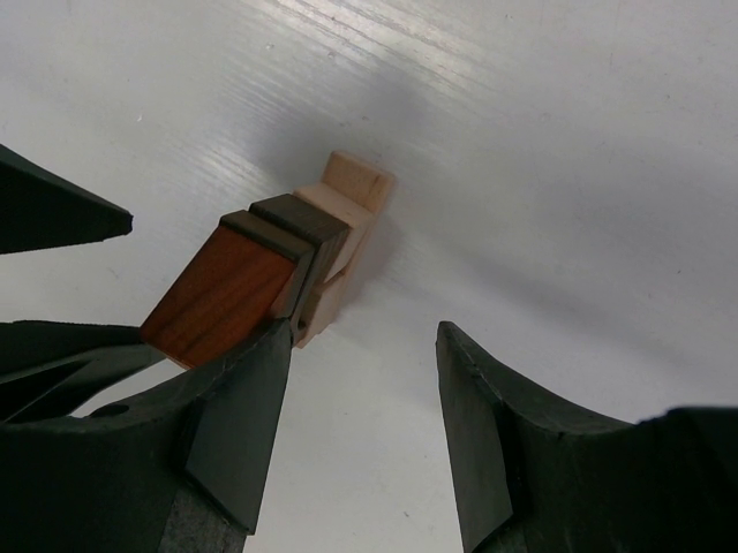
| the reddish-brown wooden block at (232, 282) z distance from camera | 13.7 cm |
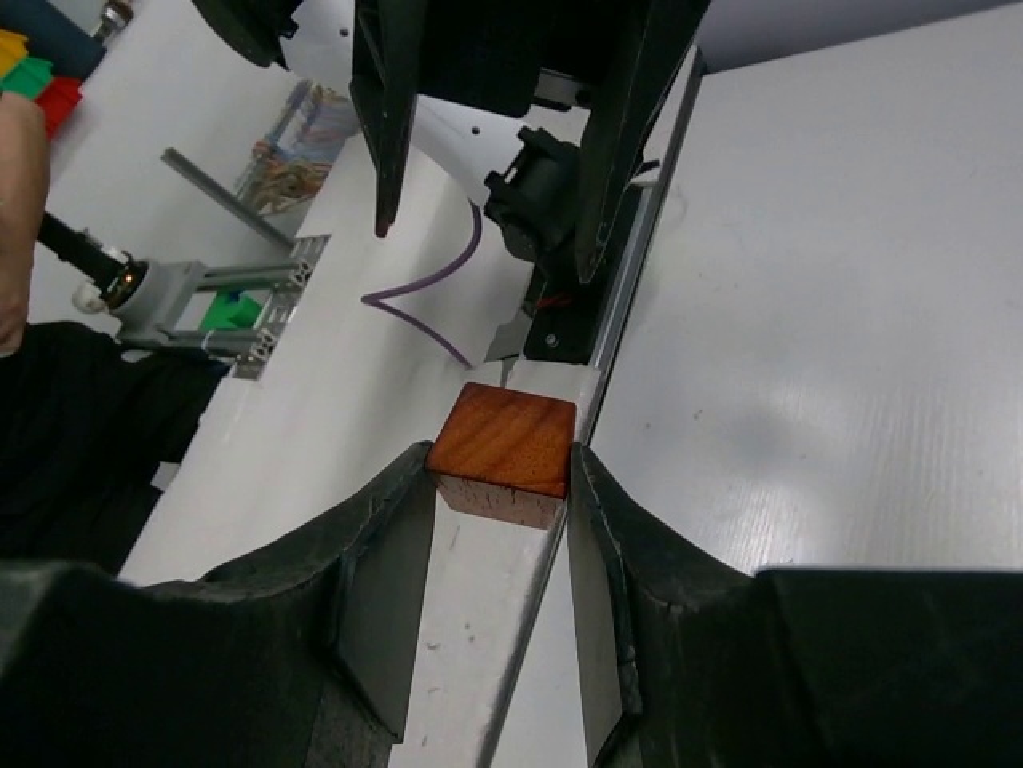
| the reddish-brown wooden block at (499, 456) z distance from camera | 13.3 cm |
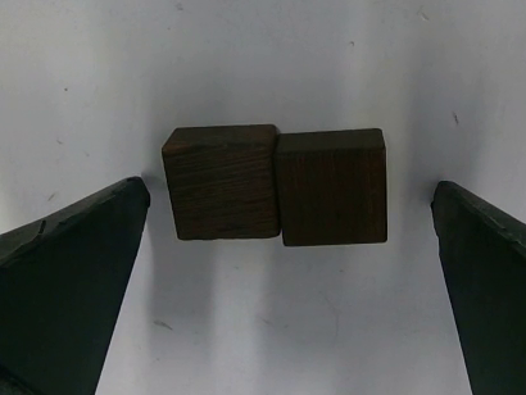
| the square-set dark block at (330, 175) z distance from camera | 13.4 cm |
